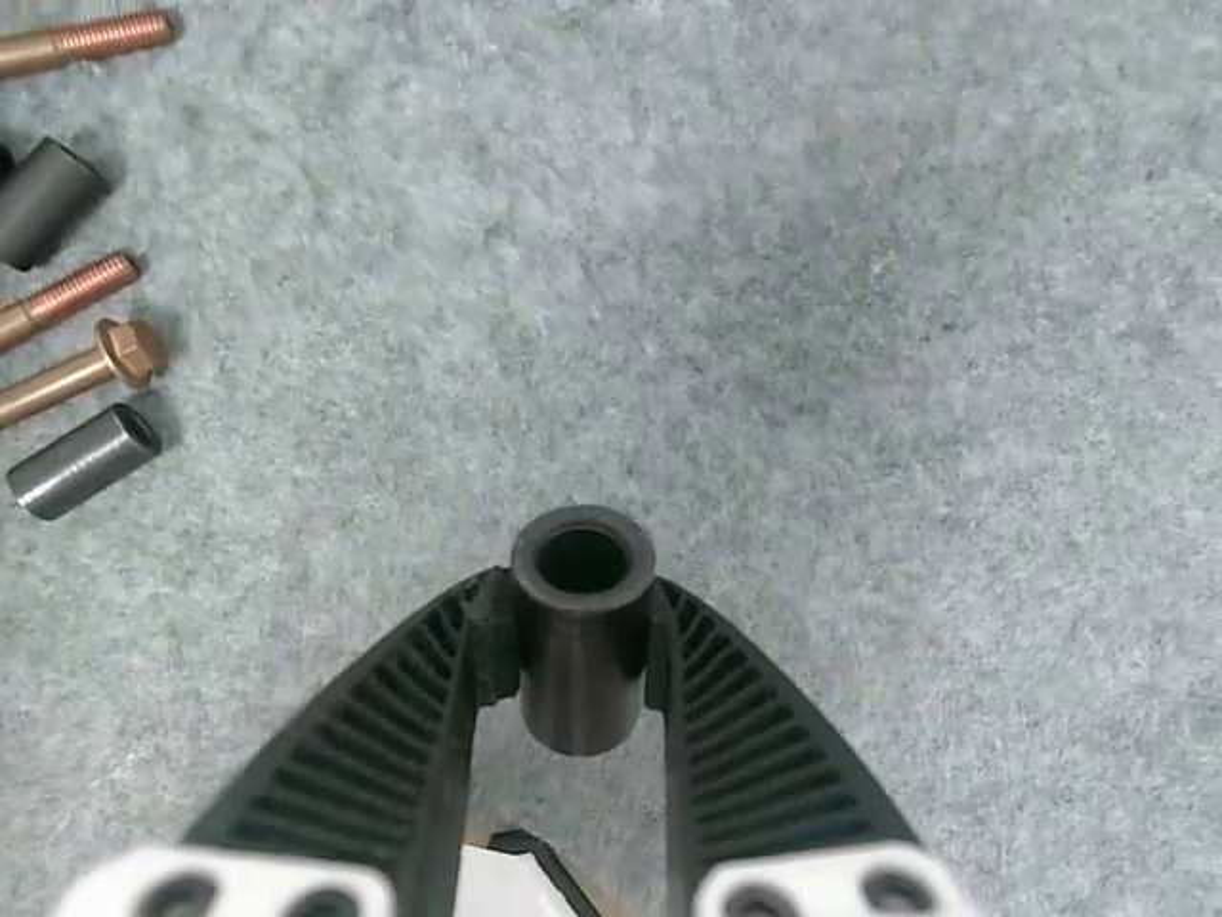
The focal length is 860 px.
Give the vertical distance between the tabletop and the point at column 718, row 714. 16.8 centimetres
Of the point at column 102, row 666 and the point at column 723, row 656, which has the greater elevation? The point at column 723, row 656
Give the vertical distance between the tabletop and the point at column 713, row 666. 16.0 centimetres
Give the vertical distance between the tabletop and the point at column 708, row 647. 15.6 centimetres
